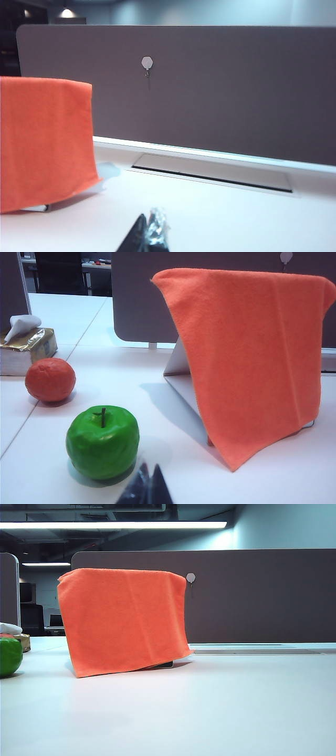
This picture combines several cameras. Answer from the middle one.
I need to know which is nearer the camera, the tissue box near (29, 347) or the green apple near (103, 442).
green apple
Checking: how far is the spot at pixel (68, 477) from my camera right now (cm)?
27.5
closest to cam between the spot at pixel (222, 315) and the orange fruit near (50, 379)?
spot at pixel (222, 315)
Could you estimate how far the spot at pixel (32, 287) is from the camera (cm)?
294.1
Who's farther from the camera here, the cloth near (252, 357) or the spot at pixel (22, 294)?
spot at pixel (22, 294)
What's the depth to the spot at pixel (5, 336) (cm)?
46.4
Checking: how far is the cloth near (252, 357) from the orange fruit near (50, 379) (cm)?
29.7
